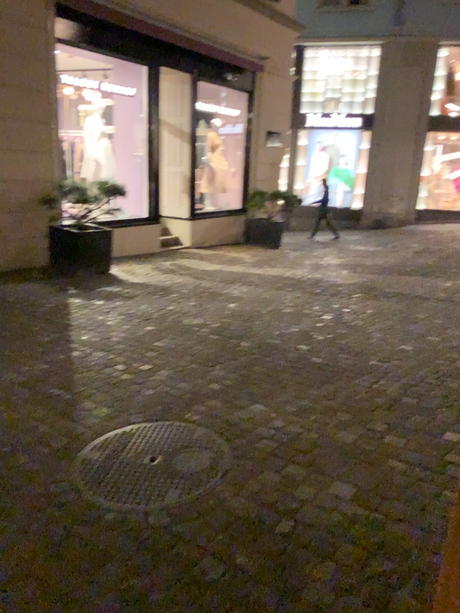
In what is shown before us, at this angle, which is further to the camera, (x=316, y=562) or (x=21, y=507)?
(x=21, y=507)

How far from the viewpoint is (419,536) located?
178cm

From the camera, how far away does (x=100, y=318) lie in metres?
4.32

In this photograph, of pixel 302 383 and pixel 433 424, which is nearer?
pixel 433 424

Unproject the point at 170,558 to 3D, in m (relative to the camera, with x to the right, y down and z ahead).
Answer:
(-0.20, 0.86, 1.67)

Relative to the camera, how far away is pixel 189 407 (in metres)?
2.75

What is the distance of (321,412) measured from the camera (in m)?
2.72

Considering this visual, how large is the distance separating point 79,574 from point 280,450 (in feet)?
3.33

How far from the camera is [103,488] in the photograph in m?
2.04

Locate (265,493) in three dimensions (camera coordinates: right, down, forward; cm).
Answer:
(15, 77, 200)

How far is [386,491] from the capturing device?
203cm

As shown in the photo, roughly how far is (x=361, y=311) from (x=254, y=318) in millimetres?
1059

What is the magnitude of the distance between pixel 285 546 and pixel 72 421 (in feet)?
4.34

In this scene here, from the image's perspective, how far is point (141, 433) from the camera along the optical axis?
246cm

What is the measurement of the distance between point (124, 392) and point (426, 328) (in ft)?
8.73

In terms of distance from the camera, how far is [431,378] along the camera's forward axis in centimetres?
324

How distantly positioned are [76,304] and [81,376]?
5.65 ft

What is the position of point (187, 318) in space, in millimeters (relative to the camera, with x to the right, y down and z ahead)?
(-367, 163, 4391)

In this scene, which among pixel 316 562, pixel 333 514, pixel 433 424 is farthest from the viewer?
pixel 433 424

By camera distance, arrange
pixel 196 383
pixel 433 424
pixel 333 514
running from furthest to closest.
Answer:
pixel 196 383
pixel 433 424
pixel 333 514

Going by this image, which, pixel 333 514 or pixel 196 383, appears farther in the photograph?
pixel 196 383

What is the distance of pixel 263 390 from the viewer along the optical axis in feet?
9.80

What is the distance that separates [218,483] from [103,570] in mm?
572
